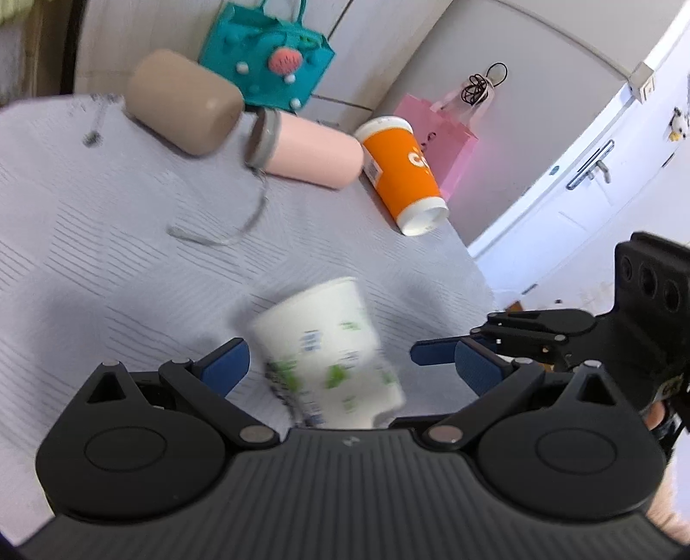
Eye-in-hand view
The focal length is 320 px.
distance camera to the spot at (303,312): 16.0 centimetres.
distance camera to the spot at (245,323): 19.9 centimetres.
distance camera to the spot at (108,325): 14.6 centimetres.
